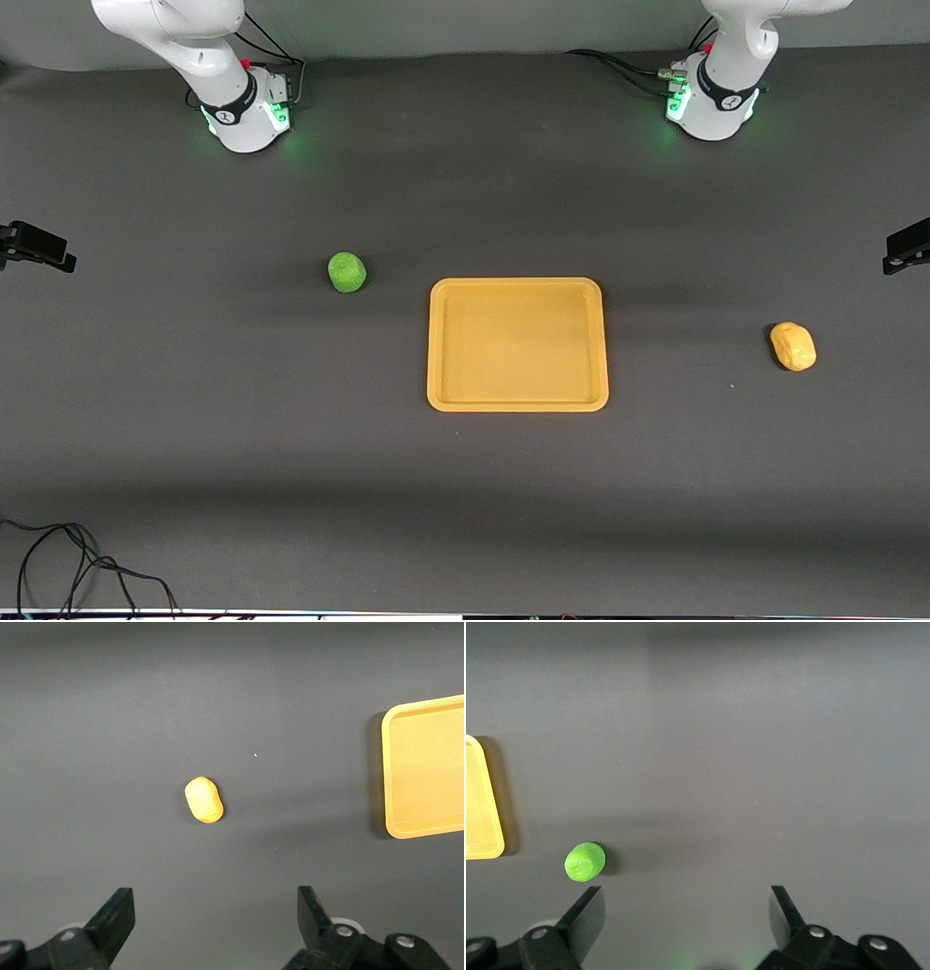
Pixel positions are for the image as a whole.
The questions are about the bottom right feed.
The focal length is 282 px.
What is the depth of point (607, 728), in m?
0.561
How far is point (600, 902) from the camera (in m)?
0.147
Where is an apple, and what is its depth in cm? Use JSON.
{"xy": [585, 861], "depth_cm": 56.2}
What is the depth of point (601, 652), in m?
0.529
